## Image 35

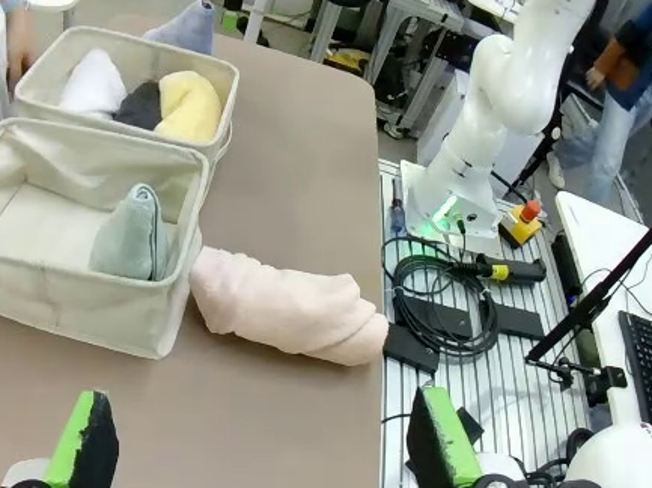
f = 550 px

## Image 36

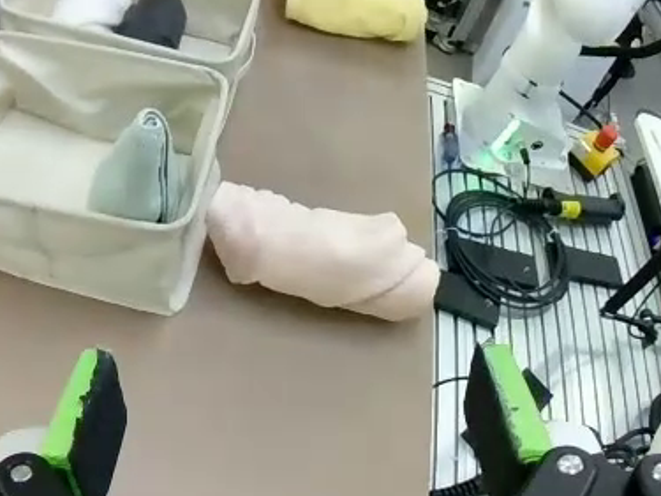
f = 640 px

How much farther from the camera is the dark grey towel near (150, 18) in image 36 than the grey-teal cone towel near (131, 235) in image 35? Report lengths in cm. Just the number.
27.2

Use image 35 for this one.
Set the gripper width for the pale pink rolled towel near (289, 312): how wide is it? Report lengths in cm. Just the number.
9.6

